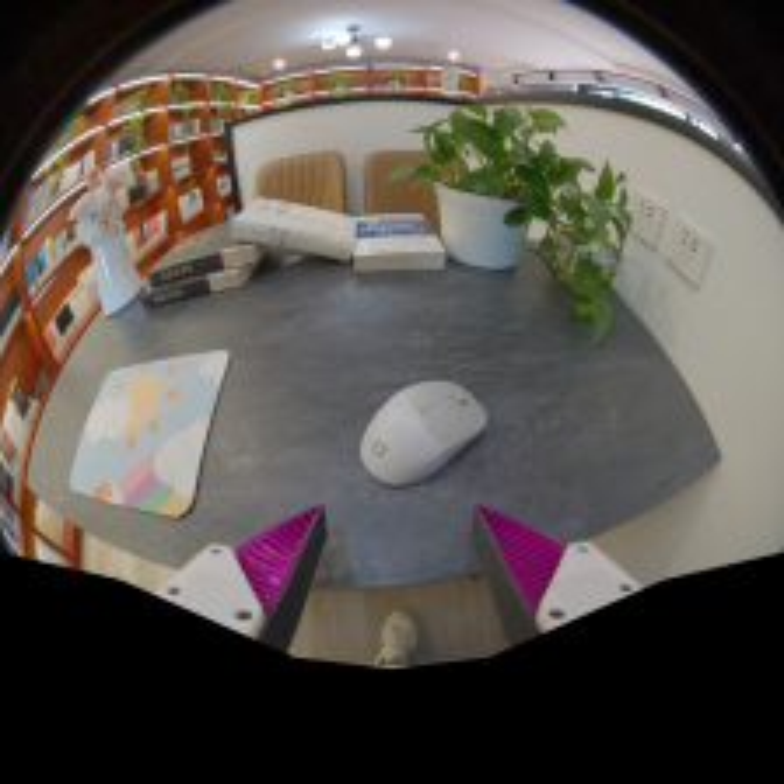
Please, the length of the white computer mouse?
9.6cm
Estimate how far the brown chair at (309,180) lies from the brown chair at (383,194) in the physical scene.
40.7cm
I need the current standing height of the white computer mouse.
4.1cm
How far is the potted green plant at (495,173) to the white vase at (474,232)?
12.4cm
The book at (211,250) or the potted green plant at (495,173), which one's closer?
The potted green plant
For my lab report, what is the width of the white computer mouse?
6.3cm
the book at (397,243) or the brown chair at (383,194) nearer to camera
The book
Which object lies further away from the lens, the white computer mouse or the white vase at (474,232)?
The white vase
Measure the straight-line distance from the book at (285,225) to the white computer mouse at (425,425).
39.1cm
